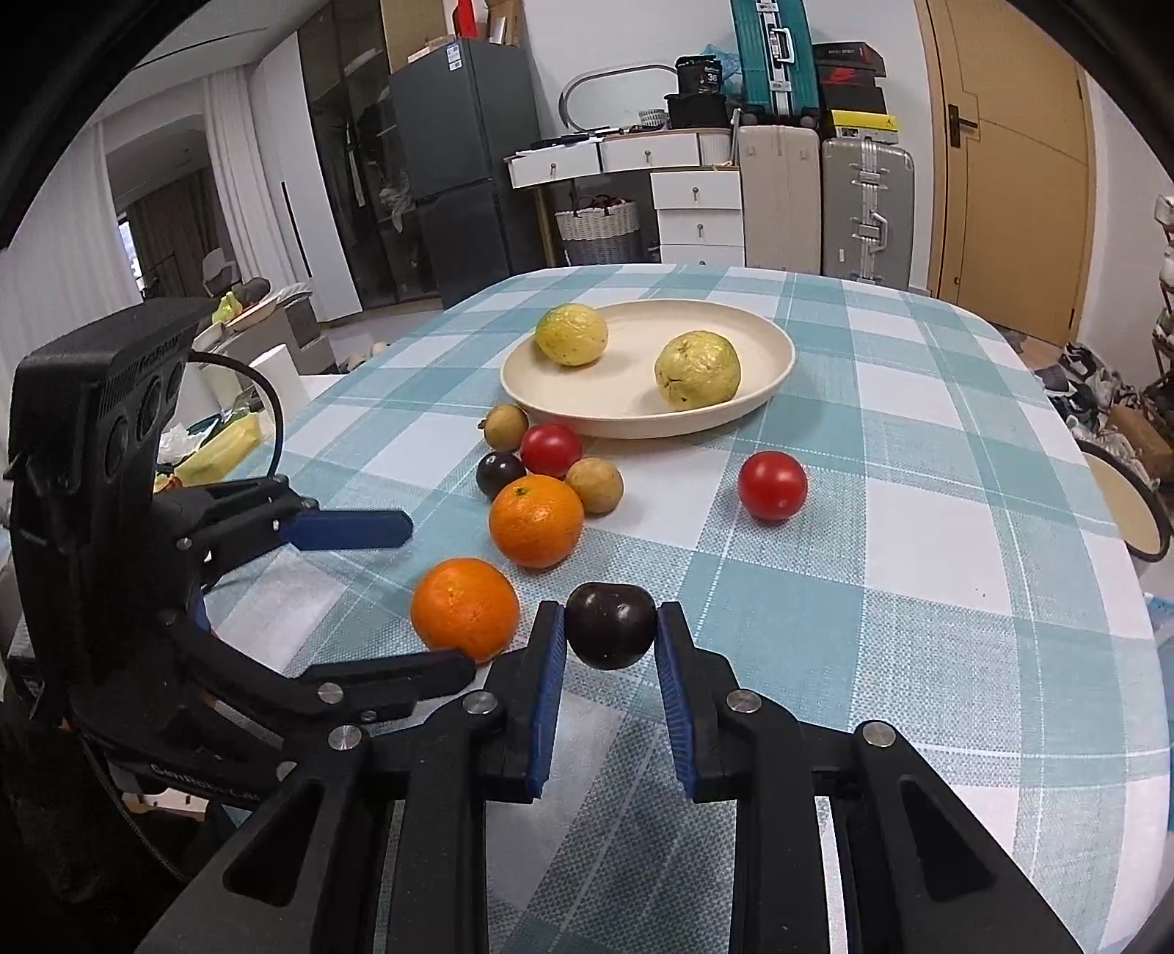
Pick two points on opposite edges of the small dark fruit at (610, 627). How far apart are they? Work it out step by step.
Physical size ≈ 2.4 cm
Edge pixels: (610, 583), (610, 669)
Apparent size = 669 - 583 = 86 px
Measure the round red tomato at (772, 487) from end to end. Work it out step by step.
Physical size ≈ 3.1 cm
Edge pixels: (772, 450), (772, 520)
Apparent size = 520 - 450 = 70 px
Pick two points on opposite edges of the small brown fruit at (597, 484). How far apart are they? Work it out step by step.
Physical size ≈ 2.8 cm
Edge pixels: (580, 459), (614, 509)
Apparent size = sqrt((614 - 580)^2 + (509 - 459)^2) = 60 px
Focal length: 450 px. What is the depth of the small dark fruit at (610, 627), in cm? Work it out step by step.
Depth = focal length * physical size / apparent size = 450 * 2.4 / 86 = 12.6 cm
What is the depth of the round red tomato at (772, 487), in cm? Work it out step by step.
Depth = focal length * physical size / apparent size = 450 * 3.1 / 70 = 19.9 cm
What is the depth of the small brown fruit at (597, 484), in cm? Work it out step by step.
Depth = focal length * physical size / apparent size = 450 * 2.8 / 60 = 21.0 cm
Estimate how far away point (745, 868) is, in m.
0.044
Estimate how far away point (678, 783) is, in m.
0.122
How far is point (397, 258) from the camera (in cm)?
218.8
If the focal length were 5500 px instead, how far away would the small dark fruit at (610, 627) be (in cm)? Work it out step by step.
Depth = focal length * physical size / apparent size = 5500 * 2.4 / 86 = 153.5 cm
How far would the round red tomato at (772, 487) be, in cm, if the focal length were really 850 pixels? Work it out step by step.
Depth = focal length * physical size / apparent size = 850 * 3.1 / 70 = 37.6 cm
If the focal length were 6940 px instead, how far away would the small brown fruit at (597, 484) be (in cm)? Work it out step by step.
Depth = focal length * physical size / apparent size = 6940 * 2.8 / 60 = 323.9 cm
